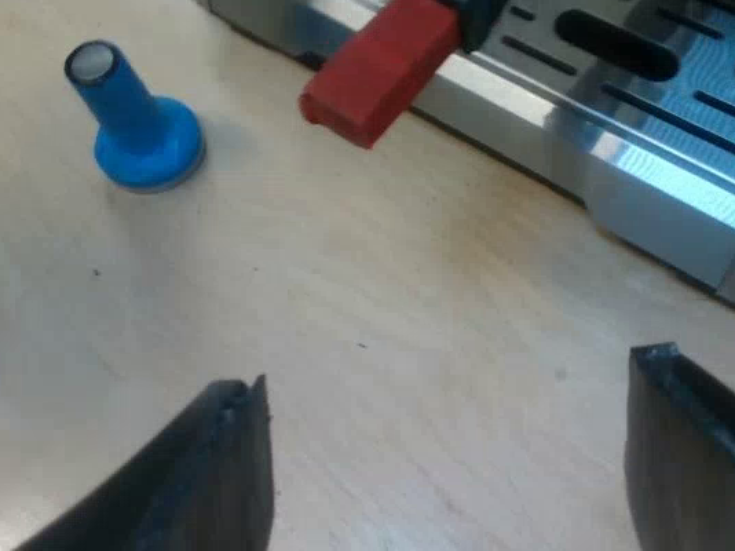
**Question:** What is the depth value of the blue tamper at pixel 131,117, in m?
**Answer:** Roughly 0.375 m from the viewpoint.

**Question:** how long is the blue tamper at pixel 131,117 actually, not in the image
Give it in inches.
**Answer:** Around 2.9 in, longest side.

